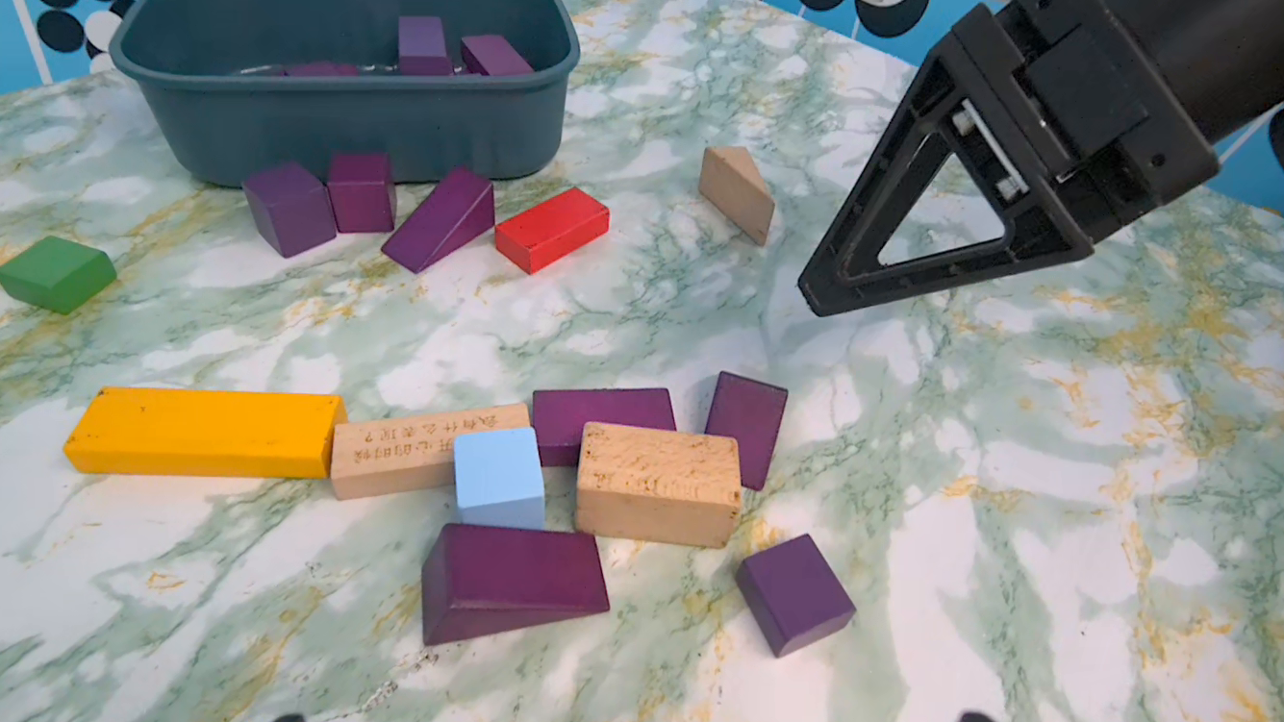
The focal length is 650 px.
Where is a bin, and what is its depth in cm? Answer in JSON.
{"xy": [352, 115], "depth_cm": 34.4}
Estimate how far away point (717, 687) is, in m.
0.22
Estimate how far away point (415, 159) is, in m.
0.38
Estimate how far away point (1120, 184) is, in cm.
17.3
